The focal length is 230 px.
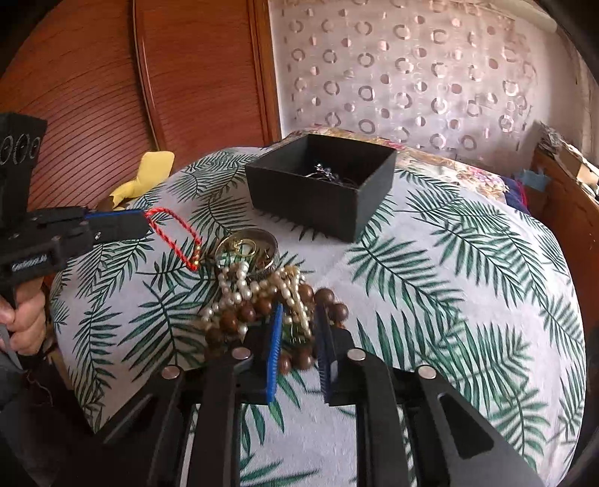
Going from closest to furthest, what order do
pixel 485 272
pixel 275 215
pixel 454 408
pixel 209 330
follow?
pixel 454 408
pixel 209 330
pixel 485 272
pixel 275 215

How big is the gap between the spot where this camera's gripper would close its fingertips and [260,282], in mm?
50

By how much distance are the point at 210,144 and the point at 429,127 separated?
1701mm

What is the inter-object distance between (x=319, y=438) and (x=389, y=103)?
2.126 m

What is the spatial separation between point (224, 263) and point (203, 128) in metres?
0.983

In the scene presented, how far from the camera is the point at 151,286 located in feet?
0.623

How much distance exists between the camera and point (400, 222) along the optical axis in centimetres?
22.6

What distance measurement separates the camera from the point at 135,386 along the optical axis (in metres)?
0.118

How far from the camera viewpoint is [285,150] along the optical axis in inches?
10.49

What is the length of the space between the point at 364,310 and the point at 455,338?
74 mm

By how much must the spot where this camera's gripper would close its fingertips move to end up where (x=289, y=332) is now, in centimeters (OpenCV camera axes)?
(-0.7, 1.5, 1.4)

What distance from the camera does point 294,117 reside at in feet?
6.728

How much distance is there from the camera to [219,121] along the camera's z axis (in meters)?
0.961

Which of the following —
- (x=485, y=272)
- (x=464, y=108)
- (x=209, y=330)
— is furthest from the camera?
(x=464, y=108)

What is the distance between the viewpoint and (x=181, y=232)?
0.249 meters

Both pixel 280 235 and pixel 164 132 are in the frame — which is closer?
pixel 280 235

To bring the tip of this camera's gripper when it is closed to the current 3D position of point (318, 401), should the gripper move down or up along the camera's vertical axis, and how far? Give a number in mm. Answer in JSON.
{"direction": "down", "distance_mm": 51}

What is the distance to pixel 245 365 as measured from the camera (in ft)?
0.235

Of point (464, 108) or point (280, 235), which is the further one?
point (464, 108)

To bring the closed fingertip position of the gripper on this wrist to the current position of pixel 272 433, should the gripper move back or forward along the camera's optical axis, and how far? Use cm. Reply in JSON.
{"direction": "back", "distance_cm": 2.8}

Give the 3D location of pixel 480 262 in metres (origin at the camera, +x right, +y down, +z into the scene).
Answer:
(0.179, 0.010, 0.174)

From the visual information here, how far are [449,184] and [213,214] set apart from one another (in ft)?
1.101

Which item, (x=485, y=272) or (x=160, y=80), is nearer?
(x=485, y=272)

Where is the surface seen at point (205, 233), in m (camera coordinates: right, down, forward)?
(-0.102, -0.021, 0.241)

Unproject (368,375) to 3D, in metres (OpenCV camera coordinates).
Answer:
(0.022, 0.039, 0.065)

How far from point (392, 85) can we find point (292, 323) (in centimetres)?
206.2

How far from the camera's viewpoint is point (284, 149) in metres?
0.265
